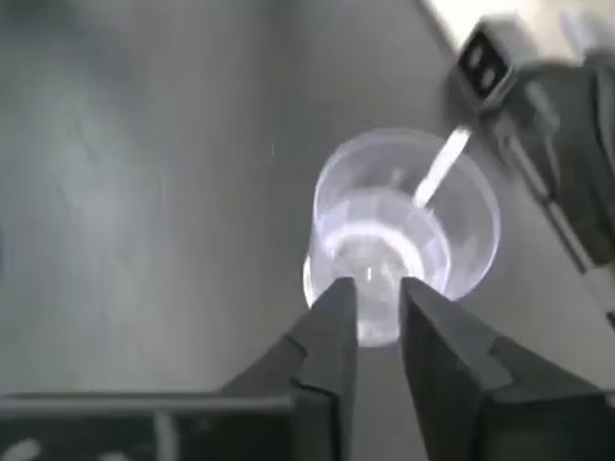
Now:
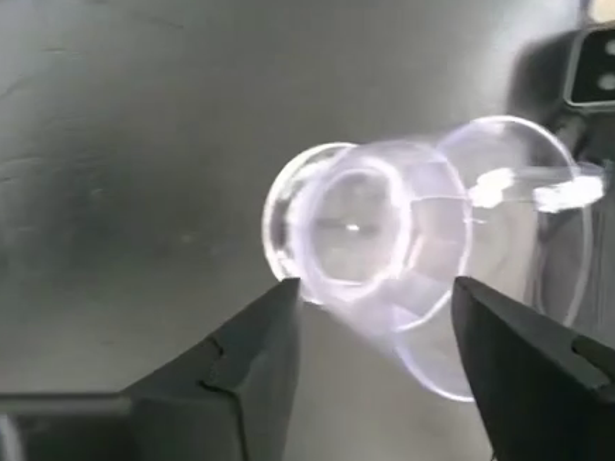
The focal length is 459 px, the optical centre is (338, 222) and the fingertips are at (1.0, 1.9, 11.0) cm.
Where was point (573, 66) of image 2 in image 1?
[465, 84]
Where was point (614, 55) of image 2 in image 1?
[476, 64]
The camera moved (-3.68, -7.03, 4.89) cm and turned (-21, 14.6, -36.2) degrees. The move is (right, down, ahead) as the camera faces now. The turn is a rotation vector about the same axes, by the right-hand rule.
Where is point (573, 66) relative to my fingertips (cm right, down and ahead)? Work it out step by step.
In image 1: (465, 84)
Lens distortion: small
Without the rotation = (465, 84) rotated by (21, -14.6, 36.2) degrees = (478, -20)
Disparity in x = 478 − 573 = -95 px
Pixels from centre = 478 − 338 = 140 px
Depth = (focal length × move right − pixels from centre × move ahead) ÷ disparity = (459 × (-3.68) − 140 × 4.89) ÷ (-95) = (-1689.12 − 684.6) ÷ (-95) = -2373.72 ÷ (-95) = 25.0 cm
Right of the camera ≈ 12.9 cm
Down from the camera ≈ -8.6 cm
Offset = (right, down, depth) − fingertips = (12.9, -8.6, 25.0) − (1.0, 1.9, 11.0) = (11.9, -10.5, 14.0) cm
Between the fingers? no
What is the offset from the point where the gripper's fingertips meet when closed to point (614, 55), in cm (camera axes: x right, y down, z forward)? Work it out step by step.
In image 1: (476, 64)
Lens distortion: small
Without the rotation = (476, 64) rotated by (21, -14.6, 36.2) degrees = (501, -31)
Disparity in x = 501 − 614 = -113 px
Pixels from centre = 501 − 338 = 163 px
Depth = (focal length × move right − pixels from centre × move ahead) ÷ disparity = (459 × (-3.68) − 163 × 4.89) ÷ (-113) = (-1689.12 − 797.07) ÷ (-113) = -2486.19 ÷ (-113) = 22.0 cm
Right of the camera ≈ 13.4 cm
Down from the camera ≈ -8.1 cm
Offset = (right, down, depth) − fingertips = (13.4, -8.1, 22.0) − (1.0, 1.9, 11.0) = (12.4, -10.0, 11.0) cm
Between the fingers? no
